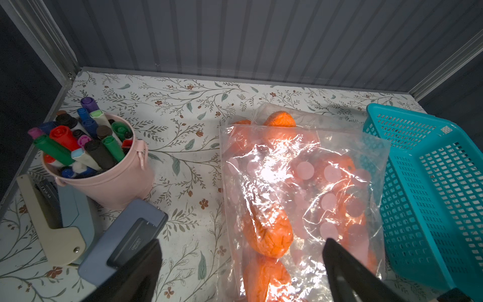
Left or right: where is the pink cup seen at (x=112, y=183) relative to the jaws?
left

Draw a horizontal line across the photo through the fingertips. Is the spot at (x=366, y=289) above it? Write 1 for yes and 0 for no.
0

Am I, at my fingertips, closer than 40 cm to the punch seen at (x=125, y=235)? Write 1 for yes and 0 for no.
1

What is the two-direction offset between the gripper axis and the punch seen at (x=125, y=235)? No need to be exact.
16 cm to the left and 11 cm down

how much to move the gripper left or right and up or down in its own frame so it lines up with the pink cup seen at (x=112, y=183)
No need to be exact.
16 cm to the left and 4 cm down

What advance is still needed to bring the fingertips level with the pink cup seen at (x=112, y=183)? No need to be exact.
about 11 cm

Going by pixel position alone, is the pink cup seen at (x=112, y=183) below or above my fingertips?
above

